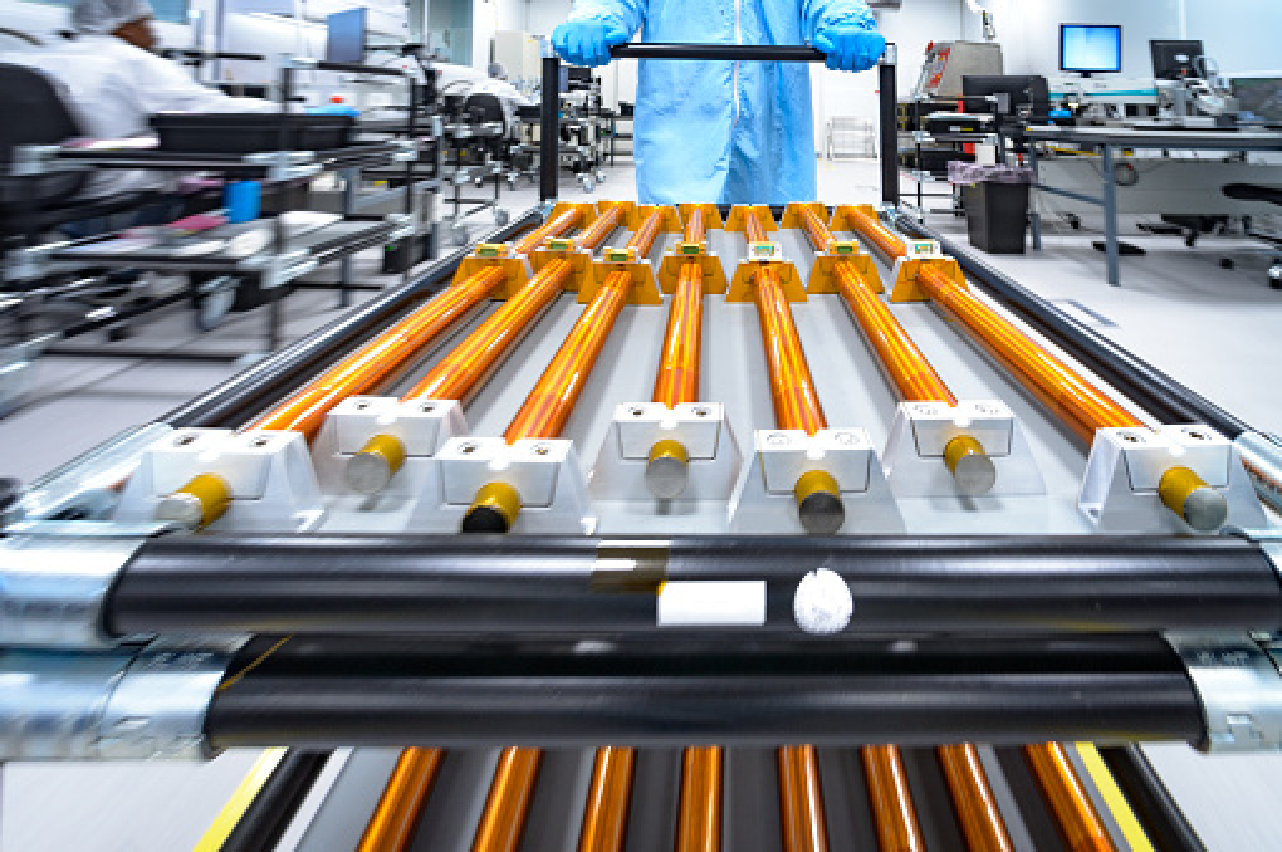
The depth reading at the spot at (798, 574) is 0.803 m.
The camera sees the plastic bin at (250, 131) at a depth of 2.687 m.
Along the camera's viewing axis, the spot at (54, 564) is 0.805 m out.
